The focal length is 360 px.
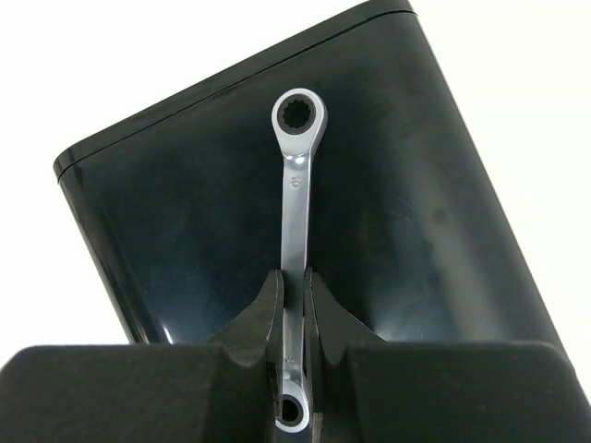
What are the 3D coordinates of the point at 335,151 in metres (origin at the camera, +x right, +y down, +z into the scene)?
(0.014, -0.031, 0.153)

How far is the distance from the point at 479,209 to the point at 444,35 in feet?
0.51

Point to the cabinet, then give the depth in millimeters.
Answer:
[185, 231], 159 millimeters

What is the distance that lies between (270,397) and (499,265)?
11.8 cm

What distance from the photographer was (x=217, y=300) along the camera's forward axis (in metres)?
0.16

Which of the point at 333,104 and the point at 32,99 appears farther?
the point at 32,99

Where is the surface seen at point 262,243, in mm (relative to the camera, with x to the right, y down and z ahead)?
(-17, 7, 158)

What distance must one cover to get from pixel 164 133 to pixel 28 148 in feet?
0.93

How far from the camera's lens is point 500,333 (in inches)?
6.00

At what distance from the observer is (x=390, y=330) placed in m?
0.15

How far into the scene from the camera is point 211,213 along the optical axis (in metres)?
0.16

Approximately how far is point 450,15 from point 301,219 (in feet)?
0.68

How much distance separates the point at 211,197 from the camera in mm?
158

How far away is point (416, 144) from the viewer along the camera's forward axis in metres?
0.15

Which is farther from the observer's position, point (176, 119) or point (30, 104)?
point (30, 104)

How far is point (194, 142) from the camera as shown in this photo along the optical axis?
0.518 ft

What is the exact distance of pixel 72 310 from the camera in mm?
348

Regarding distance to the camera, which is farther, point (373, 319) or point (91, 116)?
point (91, 116)
